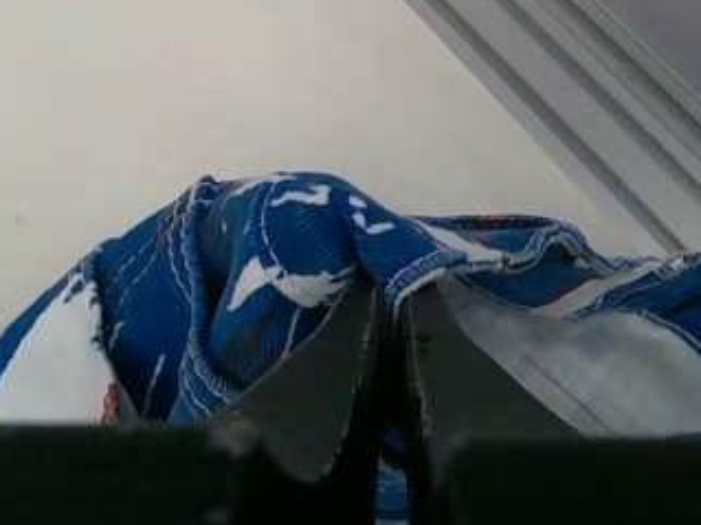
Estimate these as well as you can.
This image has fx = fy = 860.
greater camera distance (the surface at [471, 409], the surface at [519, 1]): the surface at [519, 1]
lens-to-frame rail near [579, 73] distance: 18.1 inches
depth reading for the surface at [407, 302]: 4.9 inches
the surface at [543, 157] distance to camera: 17.1 inches
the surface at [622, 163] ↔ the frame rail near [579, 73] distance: 2.3 inches
